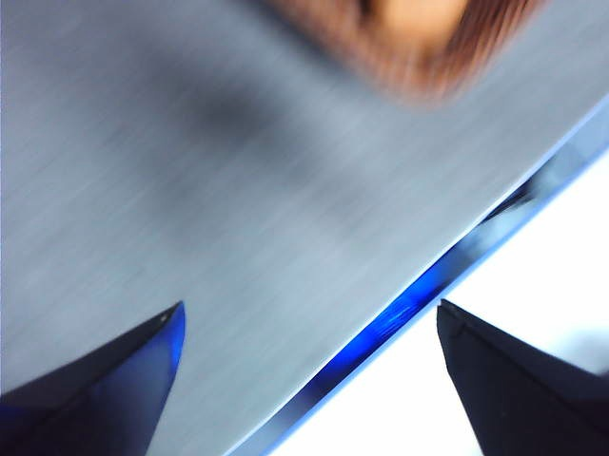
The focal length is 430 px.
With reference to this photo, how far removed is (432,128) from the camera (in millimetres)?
362

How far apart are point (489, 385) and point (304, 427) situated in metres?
0.29

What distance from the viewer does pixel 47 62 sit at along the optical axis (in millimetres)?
365

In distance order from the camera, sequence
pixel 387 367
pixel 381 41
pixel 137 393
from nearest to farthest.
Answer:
pixel 137 393
pixel 381 41
pixel 387 367

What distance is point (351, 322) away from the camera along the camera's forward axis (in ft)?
1.12

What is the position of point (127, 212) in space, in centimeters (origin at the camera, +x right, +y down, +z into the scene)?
(-14.8, -1.3, 35.0)

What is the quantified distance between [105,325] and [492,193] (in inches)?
12.88

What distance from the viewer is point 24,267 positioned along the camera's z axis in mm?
345

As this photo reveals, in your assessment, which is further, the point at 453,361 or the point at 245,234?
the point at 245,234

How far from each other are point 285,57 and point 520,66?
20.0cm

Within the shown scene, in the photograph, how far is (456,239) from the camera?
351 millimetres

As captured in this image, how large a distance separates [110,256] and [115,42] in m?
0.18

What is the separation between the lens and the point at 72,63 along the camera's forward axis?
36.5cm

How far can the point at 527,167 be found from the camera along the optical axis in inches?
14.12

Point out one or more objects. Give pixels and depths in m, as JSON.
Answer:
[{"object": "blurred basket", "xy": [410, 48], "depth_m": 0.311}]

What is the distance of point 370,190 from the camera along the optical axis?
355 millimetres

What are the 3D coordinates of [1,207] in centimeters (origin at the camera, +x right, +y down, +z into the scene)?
(-25.1, -1.7, 35.0)

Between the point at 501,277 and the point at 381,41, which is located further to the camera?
the point at 501,277
